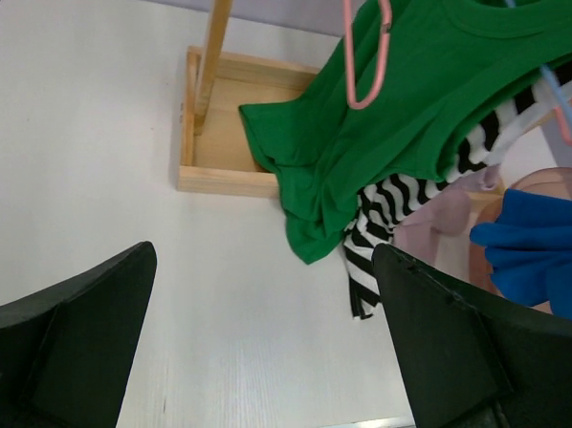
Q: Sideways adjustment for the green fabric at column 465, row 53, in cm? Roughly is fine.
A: Around 18 centimeters right.
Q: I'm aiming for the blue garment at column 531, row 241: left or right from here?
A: Confirmed: right.
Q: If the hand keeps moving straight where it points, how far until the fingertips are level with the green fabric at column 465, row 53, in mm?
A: 244 millimeters from the fingertips.
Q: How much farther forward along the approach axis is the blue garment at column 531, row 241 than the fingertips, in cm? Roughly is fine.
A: 17 centimeters or so.
